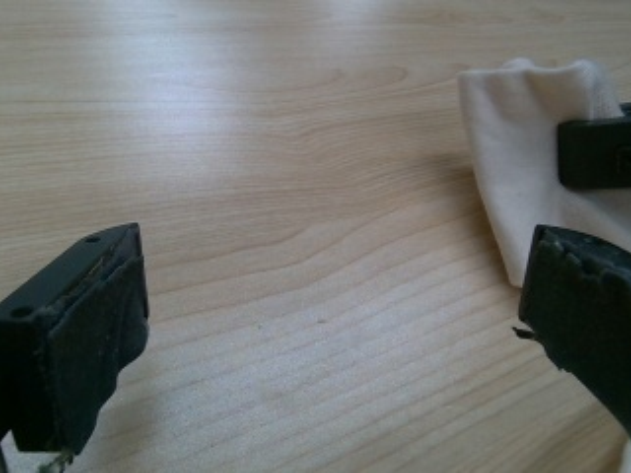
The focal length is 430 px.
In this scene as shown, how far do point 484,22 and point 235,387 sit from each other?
0.331m

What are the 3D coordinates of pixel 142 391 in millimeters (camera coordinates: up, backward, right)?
(-39, -104, -43)

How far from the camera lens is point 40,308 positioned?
0.059m

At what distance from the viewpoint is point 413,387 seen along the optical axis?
12.5cm

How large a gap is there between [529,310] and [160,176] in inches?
4.79

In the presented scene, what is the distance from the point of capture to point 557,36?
34.7 centimetres

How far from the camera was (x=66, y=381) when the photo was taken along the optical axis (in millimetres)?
63

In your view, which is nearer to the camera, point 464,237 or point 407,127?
point 464,237

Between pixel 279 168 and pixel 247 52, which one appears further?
pixel 247 52

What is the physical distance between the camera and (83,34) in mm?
193

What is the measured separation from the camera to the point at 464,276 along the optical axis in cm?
15.9

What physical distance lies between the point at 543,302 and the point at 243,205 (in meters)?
0.098

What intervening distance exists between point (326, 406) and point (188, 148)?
10.7 centimetres

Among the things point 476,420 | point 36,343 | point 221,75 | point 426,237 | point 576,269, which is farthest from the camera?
point 221,75

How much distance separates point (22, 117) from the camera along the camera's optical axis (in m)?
0.151

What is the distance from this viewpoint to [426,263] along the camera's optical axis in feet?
0.518

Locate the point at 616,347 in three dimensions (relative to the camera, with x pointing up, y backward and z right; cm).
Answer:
(-1.9, -7.4, 5.0)

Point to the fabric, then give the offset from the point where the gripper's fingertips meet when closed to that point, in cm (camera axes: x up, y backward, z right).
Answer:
[545, 166], offset (3.3, -5.5, 8.4)
